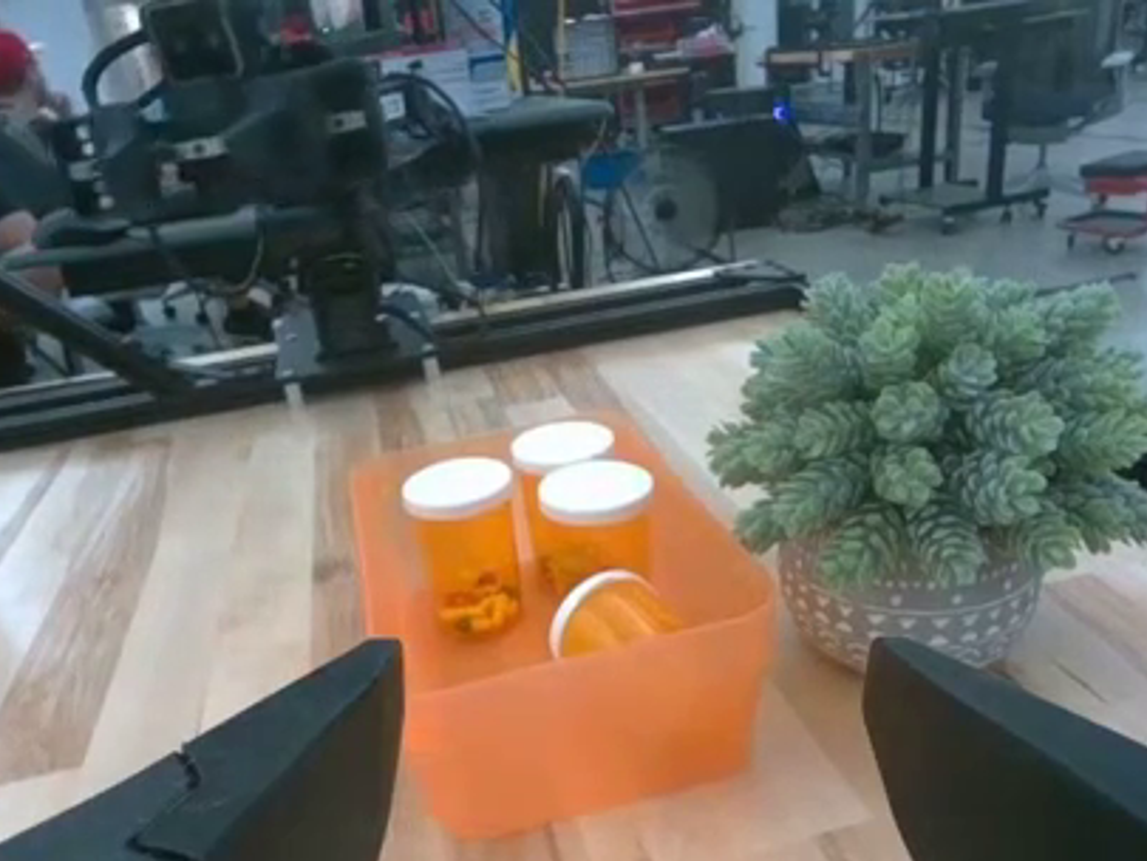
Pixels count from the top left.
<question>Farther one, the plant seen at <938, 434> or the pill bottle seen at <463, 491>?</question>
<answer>pill bottle</answer>
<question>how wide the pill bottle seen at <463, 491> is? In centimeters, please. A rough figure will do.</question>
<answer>4</answer>
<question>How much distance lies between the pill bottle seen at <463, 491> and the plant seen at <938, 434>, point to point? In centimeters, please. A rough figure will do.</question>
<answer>18</answer>
